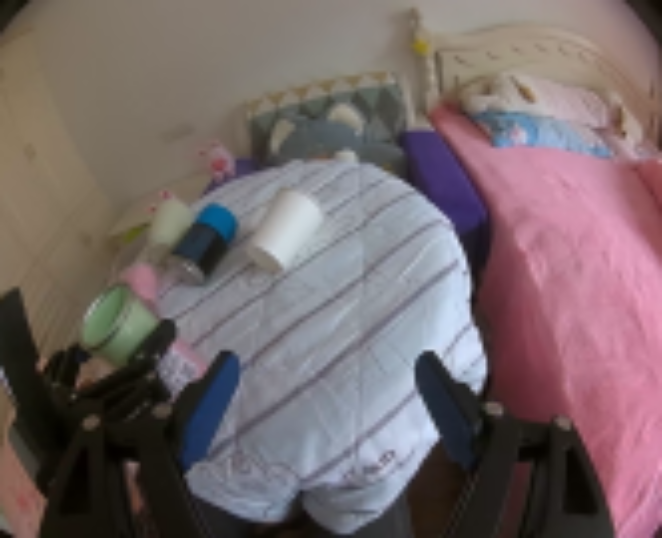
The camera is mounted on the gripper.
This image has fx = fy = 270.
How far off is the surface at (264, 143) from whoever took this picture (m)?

1.058

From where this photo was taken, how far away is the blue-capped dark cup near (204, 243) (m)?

0.335

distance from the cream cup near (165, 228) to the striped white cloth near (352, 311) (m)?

0.334

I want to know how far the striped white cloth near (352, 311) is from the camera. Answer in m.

0.262

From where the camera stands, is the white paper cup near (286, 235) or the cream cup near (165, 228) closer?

white paper cup

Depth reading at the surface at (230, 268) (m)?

0.357

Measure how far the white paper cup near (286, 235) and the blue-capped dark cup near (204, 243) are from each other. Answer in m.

0.121

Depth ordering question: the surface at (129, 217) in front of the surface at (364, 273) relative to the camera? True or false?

False

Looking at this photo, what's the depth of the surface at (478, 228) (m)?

0.567

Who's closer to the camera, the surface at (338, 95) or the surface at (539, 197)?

surface at (539, 197)

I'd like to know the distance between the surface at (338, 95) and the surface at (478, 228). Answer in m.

0.771

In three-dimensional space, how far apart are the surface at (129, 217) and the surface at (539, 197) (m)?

2.032

